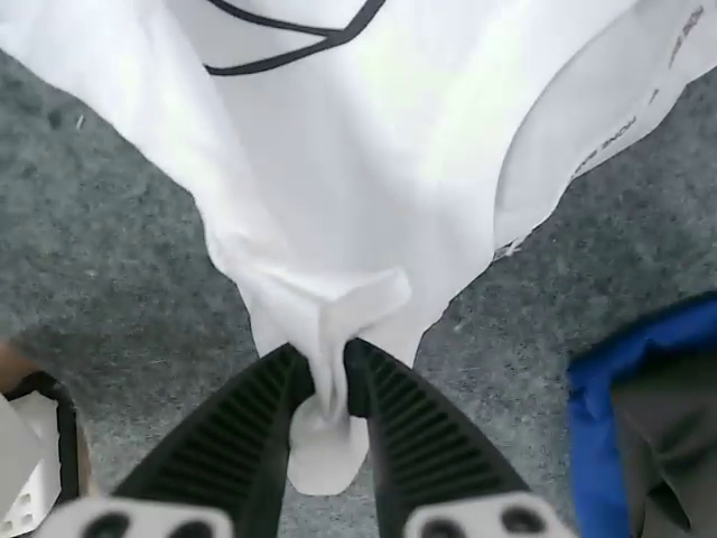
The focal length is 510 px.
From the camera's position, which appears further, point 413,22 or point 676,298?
point 676,298

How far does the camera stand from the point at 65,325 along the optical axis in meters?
0.188

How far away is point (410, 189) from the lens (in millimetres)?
165

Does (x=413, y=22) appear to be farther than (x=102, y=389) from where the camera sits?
No

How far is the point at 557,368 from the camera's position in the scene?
225mm

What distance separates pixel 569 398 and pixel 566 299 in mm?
42

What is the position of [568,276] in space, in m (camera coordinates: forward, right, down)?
(0.208, 0.088, 0.005)

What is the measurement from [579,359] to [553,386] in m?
0.019

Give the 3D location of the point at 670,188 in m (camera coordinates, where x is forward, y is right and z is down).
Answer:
(0.200, 0.124, -0.030)

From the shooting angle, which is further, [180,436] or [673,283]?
[673,283]

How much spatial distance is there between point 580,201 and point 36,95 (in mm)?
192

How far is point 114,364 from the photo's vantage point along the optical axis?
19.7cm

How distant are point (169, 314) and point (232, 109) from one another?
0.081 meters

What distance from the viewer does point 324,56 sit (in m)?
0.160

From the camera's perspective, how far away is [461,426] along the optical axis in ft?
0.318

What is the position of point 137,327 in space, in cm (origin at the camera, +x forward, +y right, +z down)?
(19.2, -8.1, 2.4)

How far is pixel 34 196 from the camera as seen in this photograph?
0.558 feet

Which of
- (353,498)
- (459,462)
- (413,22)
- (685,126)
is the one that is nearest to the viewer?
(459,462)

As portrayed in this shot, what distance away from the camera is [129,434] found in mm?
209

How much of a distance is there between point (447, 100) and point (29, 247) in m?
0.149

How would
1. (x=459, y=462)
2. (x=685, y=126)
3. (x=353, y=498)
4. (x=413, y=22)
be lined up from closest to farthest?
(x=459, y=462)
(x=413, y=22)
(x=685, y=126)
(x=353, y=498)

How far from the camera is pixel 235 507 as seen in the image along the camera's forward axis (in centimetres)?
7.9

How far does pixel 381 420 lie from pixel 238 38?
0.409 feet
